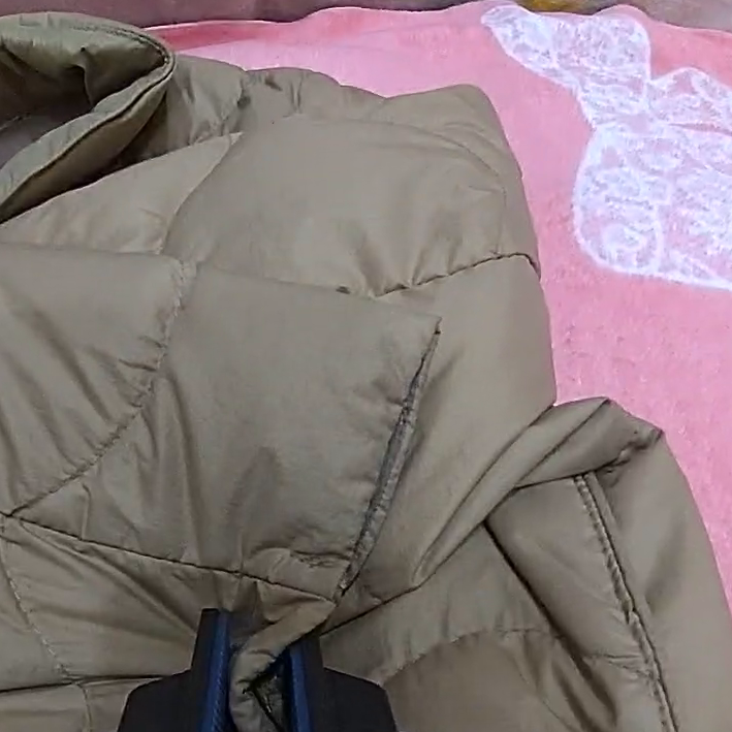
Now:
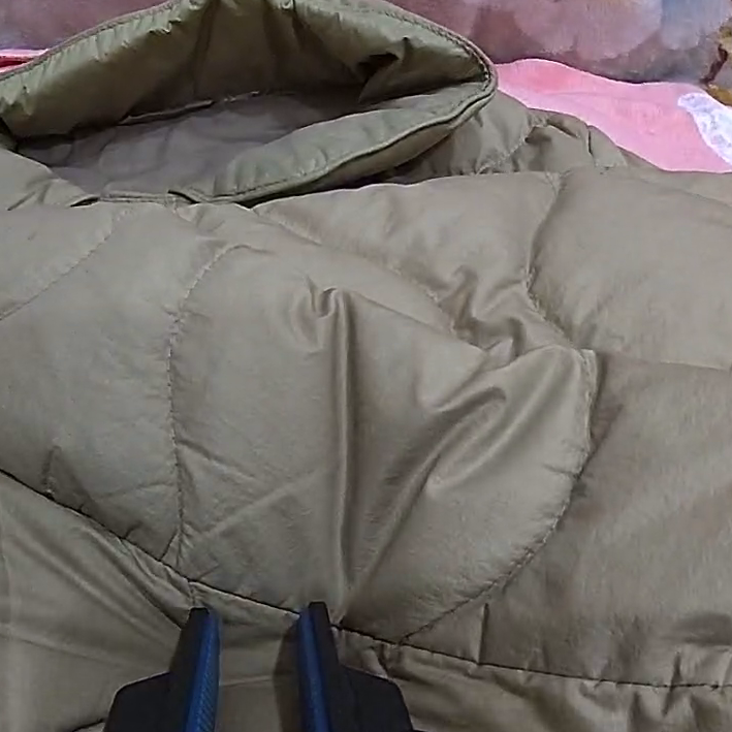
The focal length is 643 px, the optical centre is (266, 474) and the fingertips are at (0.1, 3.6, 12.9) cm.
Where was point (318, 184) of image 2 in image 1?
[10, 209]
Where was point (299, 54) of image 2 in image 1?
[29, 78]
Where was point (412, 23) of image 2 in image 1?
[93, 30]
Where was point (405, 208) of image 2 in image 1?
[66, 212]
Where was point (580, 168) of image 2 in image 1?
[264, 122]
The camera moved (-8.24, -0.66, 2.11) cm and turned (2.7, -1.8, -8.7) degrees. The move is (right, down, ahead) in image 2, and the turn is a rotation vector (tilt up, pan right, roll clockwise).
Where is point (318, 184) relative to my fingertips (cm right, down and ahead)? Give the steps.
In image 1: (10, 209)
Lens distortion: too large to triangulate
Estimated depth ≈ 17.8 cm
Right of the camera ≈ 1.6 cm
Down from the camera ≈ -8.7 cm
From the fingertips = (right, down, depth) - fingertips = (1.6, -8.7, 17.8) - (0.1, 3.6, 12.9) = (1.5, -12.3, 4.9) cm
Between the fingers? no
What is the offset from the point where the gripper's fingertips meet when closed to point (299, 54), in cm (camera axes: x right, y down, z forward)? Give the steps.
In image 1: (29, 78)
Lens distortion: too large to triangulate
Estimated depth ≈ 21.3 cm
Right of the camera ≈ 1.3 cm
Down from the camera ≈ -16.5 cm
From the fingertips = (right, down, depth) - fingertips = (1.3, -16.5, 21.3) - (0.1, 3.6, 12.9) = (1.2, -20.1, 8.4) cm
Between the fingers? no
